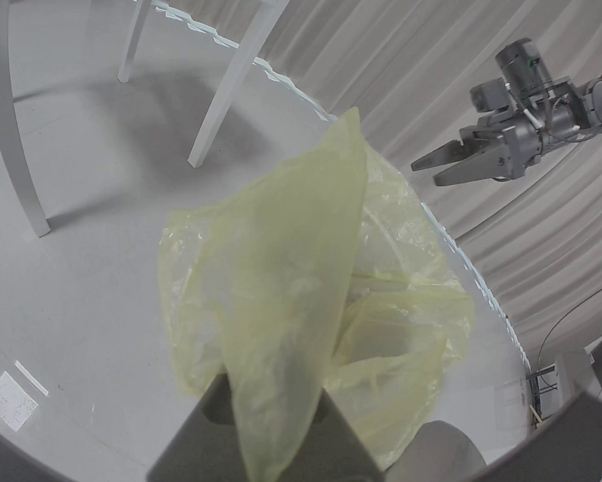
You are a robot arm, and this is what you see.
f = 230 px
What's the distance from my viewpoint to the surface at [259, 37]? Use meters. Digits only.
0.264
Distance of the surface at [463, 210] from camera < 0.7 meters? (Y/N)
N.
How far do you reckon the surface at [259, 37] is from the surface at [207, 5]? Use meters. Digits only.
1.320
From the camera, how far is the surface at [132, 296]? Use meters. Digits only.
0.273
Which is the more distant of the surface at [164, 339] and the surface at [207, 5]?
surface at [207, 5]
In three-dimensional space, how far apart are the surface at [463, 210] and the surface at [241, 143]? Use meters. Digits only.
1.487
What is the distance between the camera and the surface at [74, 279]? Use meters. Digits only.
0.224
